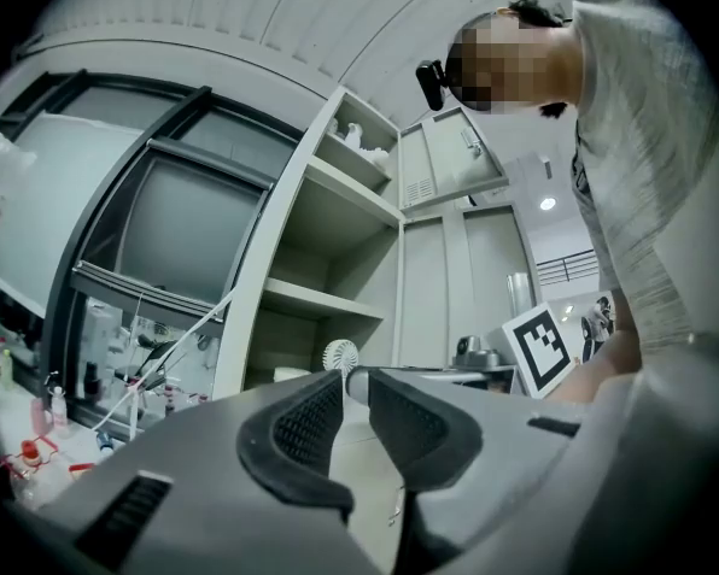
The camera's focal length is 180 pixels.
Need the camera-distance difference: point <302, 145> minus point <477, 357>. Measure in cm. Format: JSON
=> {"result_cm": 14.8}
how far away is the fan @ <340, 356> from the camera in this shot
Measure in cm. Format: JSON
=> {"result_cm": 27.9}
Given 34 centimeters, is point <307, 254> nearer the camera than that? Format: JSON
=> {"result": false}
Who's closer to the camera, point <224, 279> or point <211, 334>? Format: JSON
=> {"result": "point <211, 334>"}
Quick one: point <286, 286> nearer the lens than point <413, 265>? Format: JSON
=> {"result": true}
How far would I have to move to get from the fan @ <340, 356> to point <211, 334> in a straight line? Measure in cm. Format: JSON
=> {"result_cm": 74.3}
